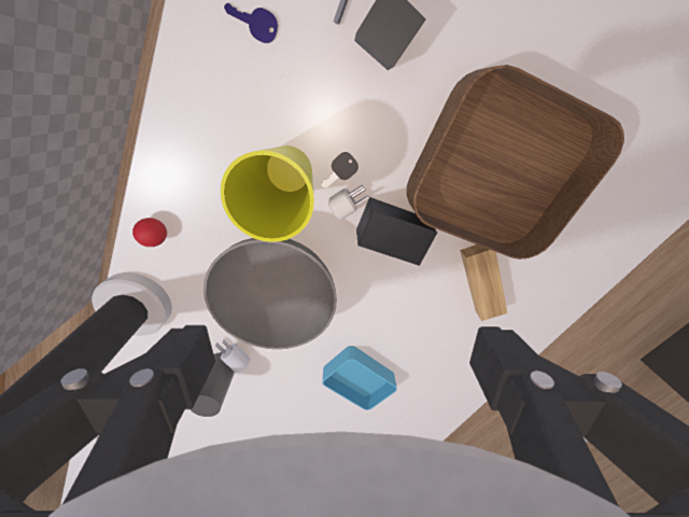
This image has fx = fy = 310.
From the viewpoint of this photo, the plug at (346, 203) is 32 centimetres away.
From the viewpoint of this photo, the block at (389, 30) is 24 centimetres away.
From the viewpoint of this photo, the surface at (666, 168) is 34 centimetres away.
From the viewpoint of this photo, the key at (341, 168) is 33 centimetres away.
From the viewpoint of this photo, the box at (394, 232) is 32 centimetres away.
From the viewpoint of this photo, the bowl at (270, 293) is 40 centimetres away.
